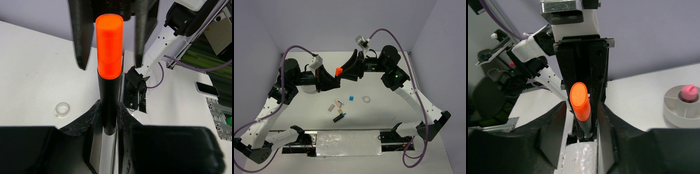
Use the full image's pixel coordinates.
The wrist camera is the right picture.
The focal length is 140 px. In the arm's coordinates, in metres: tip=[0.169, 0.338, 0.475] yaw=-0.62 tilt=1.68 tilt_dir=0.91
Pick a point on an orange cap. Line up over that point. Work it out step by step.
Orange cap: at (581, 97)
Spot straight below the gripper: (581, 104)
Gap right in the picture ~ 0.008 m
Gap up in the picture ~ -0.014 m (measured parallel to the ground, though from here the point appears above the landing spot)
Picture right, in the arm's axes = (cos(yaw), sin(yaw)) = (cos(-0.62), sin(-0.62)) = (0.814, -0.581)
Picture up, in the arm's axes = (-sin(yaw), cos(yaw)) = (0.581, 0.814)
Move = gap right * picture right + gap up * picture up = 0.008 * (0.814, -0.581) + (-0.014) * (0.581, 0.814) = (-0.002, -0.016) m
New position = tip + move = (0.169, 0.338) + (-0.002, -0.016) = (0.167, 0.322) m
Distance to move = sqrt((-0.002)**2 + (-0.016)**2) = 0.016 m
Lined up before moving (within 0.02 m)? 0.016 < 0.02, so yes
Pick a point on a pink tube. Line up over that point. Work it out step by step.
Pink tube: at (688, 92)
Spot straight below the gripper: (581, 104)
Gap right in the picture ~ 0.244 m
Gap up in the picture ~ 0.217 m
Picture right, in the arm's axes = (cos(yaw), sin(yaw)) = (cos(-0.62), sin(-0.62)) = (0.814, -0.581)
Picture up, in the arm's axes = (-sin(yaw), cos(yaw)) = (0.581, 0.814)
Move = gap right * picture right + gap up * picture up = 0.244 * (0.814, -0.581) + 0.217 * (0.581, 0.814) = (0.325, 0.035) m
New position = tip + move = (0.169, 0.338) + (0.325, 0.035) = (0.494, 0.373) m
Distance to move = sqrt(0.325**2 + 0.035**2) = 0.327 m
Lined up before moving (within 0.02 m)? 0.327 >= 0.02, so no
